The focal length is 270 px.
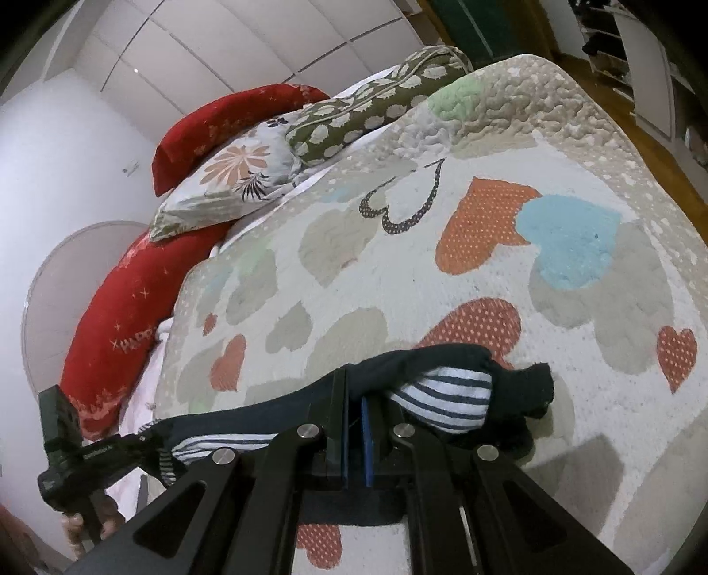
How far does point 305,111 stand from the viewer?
0.498m

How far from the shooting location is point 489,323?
0.561 feet

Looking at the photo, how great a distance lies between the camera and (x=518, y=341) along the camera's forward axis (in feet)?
0.501

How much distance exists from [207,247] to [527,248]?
0.686m

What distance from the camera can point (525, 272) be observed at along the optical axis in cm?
16.6

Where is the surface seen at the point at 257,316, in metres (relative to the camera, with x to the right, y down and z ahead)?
(-0.122, 0.016, 0.350)

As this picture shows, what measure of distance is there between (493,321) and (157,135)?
258.7 cm

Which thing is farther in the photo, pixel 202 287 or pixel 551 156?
pixel 202 287

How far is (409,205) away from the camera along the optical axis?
0.278 metres

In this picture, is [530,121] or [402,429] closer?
[402,429]

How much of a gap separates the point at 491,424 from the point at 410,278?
0.495 feet

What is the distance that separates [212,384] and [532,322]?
1.247 ft

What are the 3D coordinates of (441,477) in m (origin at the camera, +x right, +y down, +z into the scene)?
(0.023, 0.043, 0.055)

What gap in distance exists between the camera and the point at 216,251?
2.083 feet

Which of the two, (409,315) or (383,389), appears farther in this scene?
(409,315)

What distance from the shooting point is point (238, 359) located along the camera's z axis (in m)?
0.329

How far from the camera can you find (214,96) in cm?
136.7

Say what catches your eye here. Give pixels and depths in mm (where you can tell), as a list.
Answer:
- floral pillow [230,177]: 530 mm
- pants [469,381]
- olive spotted pillow [367,106]: 408 mm
- wooden floor [662,163]
